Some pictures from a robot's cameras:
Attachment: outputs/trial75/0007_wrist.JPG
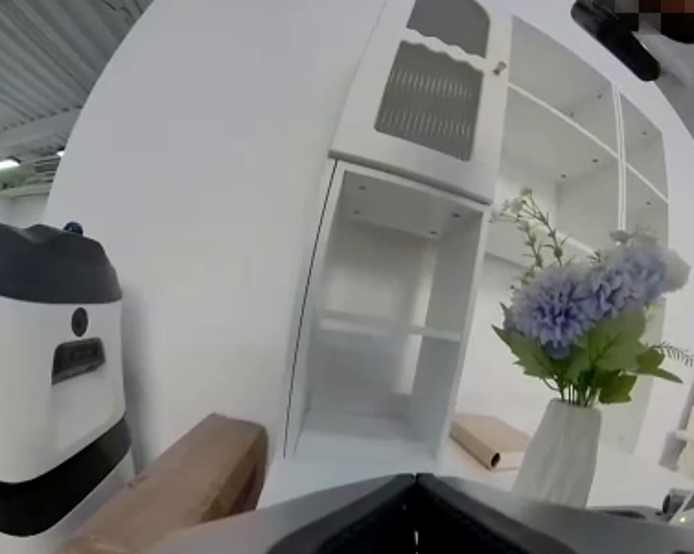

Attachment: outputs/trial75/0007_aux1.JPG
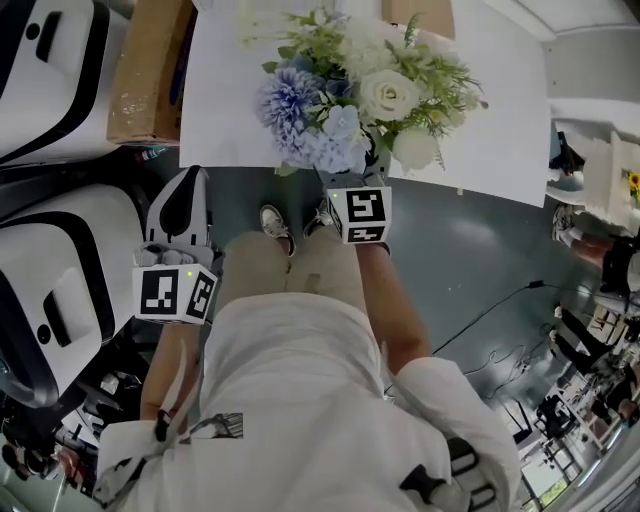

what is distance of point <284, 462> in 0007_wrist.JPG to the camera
38.7 centimetres.
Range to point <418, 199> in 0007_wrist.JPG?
50.3 centimetres.
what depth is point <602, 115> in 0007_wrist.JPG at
60.1 centimetres.
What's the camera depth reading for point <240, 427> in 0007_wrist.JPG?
64.8 centimetres.
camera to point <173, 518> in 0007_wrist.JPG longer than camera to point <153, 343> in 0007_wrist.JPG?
No.
